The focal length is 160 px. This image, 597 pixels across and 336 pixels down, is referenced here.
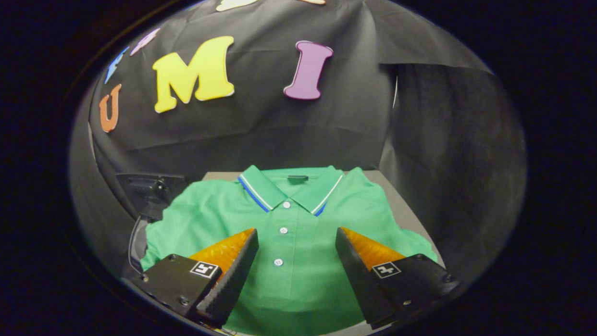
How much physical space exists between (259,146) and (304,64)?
1.372 feet

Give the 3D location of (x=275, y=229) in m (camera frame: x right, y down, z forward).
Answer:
(-0.025, 0.074, 0.150)

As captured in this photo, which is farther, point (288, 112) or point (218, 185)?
point (288, 112)

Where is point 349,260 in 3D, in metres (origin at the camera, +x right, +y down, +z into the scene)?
(0.039, 0.081, 0.093)

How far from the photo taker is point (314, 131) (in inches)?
24.20

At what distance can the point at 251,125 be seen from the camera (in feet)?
1.824

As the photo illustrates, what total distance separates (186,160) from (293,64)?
2.113ft

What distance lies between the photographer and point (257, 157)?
2.129ft

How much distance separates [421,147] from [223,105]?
28.89 inches

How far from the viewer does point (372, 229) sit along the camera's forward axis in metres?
0.141

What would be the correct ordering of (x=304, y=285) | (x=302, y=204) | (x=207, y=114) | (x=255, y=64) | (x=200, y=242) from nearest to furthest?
(x=304, y=285), (x=200, y=242), (x=302, y=204), (x=255, y=64), (x=207, y=114)

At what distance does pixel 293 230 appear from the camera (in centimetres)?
14.9

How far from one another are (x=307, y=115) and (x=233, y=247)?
57.1cm

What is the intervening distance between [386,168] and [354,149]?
17.7 centimetres

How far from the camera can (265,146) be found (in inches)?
24.60

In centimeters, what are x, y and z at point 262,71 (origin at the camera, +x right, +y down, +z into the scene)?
(-12.7, -38.7, 42.6)

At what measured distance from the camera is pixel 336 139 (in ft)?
2.029

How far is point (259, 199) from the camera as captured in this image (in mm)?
180

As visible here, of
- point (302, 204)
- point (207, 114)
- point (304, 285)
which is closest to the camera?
point (304, 285)

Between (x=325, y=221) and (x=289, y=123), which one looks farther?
(x=289, y=123)

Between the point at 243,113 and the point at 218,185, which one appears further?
the point at 243,113

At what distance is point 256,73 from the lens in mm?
428

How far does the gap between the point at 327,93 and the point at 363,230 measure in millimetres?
551
